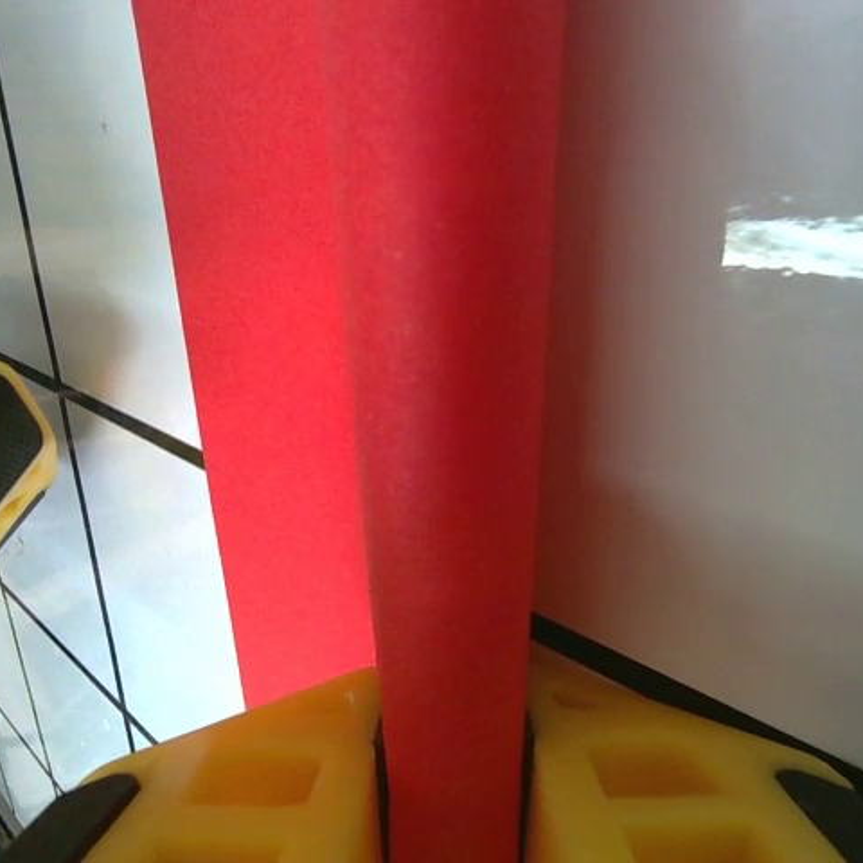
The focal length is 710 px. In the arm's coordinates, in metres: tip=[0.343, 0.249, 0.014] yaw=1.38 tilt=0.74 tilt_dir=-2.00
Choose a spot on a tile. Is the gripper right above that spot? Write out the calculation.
Tile: at (150, 513)
Spot straight below the gripper: (479, 683)
Gap right in the image ≈ -0.093 m
Gap up in the image ≈ -0.001 m
Image right, in the arm's axes = (cos(yaw), sin(yaw)) = (cos(1.38), sin(1.38)) = (0.190, 0.982)
Image up, in the arm's axes = (-sin(yaw), cos(yaw)) = (-0.982, 0.190)
Move = gap right · image right + gap up · image up = -0.093 · (0.190, 0.982) + (-0.001) · (-0.982, 0.190) = (-0.017, -0.092) m
Target = tip + move = (0.343, 0.249) + (-0.017, -0.092) = (0.326, 0.157) m
Distance to move = √((-0.017)² + (-0.092)²) = 0.094 m
Lined up (within 0.02 m)? 0.094 ≥ 0.02, so no
